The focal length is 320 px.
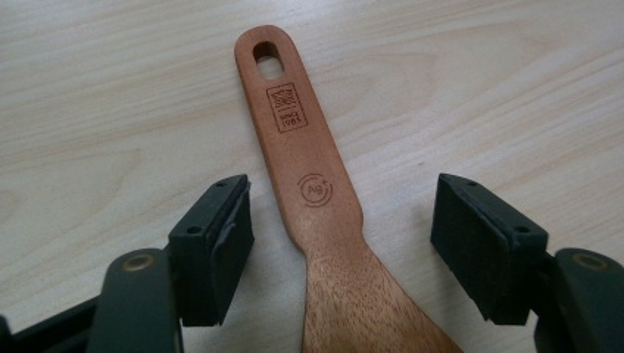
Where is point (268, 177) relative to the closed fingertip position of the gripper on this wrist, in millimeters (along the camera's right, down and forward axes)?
(-26, -7, 3)

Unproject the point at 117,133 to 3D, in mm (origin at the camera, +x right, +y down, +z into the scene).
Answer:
(-76, -17, 124)

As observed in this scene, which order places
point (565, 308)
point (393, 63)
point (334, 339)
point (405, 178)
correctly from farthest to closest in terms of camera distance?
1. point (393, 63)
2. point (405, 178)
3. point (334, 339)
4. point (565, 308)

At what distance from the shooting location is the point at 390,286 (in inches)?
3.37

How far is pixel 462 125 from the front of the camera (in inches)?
4.93

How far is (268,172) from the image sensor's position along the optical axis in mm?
112

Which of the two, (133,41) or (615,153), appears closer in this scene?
(615,153)

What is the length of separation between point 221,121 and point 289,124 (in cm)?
2.9

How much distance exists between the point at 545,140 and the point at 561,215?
0.030m

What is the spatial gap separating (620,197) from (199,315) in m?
0.144

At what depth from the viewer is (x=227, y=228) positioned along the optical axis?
2.93 inches

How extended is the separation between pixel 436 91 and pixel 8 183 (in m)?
0.167

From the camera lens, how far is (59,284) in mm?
102

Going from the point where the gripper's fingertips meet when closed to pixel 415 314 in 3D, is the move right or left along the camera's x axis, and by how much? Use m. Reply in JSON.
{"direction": "right", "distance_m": 0.020}

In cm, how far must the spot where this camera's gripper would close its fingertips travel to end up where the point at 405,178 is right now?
2.6

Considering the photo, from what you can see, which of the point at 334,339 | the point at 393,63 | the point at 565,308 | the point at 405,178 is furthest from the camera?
the point at 393,63

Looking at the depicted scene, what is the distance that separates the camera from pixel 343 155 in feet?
0.395

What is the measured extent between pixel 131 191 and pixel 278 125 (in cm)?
5.8

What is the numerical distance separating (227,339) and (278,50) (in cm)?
10.7

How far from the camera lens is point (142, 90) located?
132 mm

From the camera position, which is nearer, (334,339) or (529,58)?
(334,339)

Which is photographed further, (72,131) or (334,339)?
(72,131)

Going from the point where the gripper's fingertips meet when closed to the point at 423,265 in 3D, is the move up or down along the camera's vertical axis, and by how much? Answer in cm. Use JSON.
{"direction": "down", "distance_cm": 2.2}

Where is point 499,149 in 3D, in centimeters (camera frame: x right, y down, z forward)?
(7.1, -1.0, 12.1)

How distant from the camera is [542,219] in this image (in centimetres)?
11.1

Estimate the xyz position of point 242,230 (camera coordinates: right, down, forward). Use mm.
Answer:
(-19, 14, 85)

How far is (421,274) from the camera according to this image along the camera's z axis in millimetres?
104
